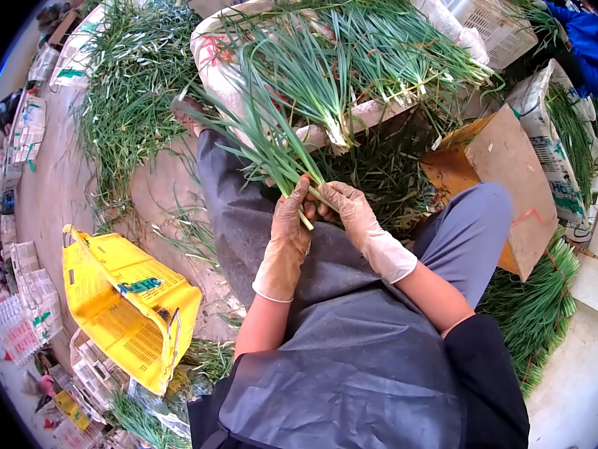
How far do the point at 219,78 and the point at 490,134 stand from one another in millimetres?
686

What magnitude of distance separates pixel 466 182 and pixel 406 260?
42.7cm

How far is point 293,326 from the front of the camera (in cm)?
40.3

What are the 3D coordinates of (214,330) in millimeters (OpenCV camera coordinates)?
(-399, 485, 930)

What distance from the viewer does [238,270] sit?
45.0cm

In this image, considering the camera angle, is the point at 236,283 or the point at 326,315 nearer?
the point at 326,315

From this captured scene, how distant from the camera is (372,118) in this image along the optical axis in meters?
0.416

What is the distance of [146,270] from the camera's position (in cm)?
76.0

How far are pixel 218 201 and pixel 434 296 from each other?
43.2 centimetres

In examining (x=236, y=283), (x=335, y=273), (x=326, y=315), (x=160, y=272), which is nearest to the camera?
(x=326, y=315)

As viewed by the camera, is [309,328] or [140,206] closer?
[309,328]

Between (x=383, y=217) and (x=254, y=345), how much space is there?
517 millimetres

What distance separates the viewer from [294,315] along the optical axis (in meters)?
0.402

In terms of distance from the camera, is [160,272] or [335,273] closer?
[335,273]

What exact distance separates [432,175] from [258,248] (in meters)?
0.652

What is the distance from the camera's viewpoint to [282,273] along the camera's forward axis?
14.03 inches

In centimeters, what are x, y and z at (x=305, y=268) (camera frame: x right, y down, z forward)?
(1.2, 7.8, 40.9)

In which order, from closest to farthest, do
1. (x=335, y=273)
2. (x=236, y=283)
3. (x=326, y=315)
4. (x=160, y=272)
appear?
(x=326, y=315), (x=335, y=273), (x=236, y=283), (x=160, y=272)

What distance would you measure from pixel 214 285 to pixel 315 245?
2.052 ft

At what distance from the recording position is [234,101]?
41.3cm

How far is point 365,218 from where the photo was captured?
0.330m

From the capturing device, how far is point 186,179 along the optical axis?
84.9 centimetres

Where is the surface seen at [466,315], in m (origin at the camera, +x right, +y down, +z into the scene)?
(0.285, 0.157, 0.294)
